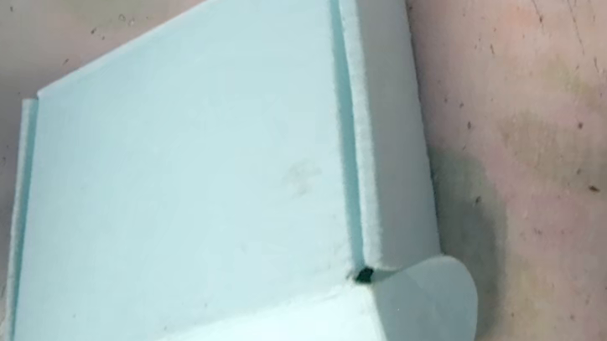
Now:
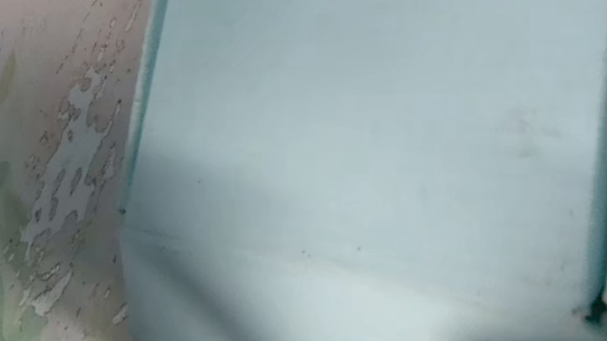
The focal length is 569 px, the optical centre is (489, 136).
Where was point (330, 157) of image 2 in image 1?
[146, 249]
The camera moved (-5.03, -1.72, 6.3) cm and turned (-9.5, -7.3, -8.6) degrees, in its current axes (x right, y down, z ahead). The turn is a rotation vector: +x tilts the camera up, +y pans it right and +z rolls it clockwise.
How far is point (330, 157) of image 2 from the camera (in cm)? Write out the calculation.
Match in image 1: (146, 249)
Lens distortion: small, but non-square pixels can throw off triangulation
Estimated depth ≈ 13.4 cm
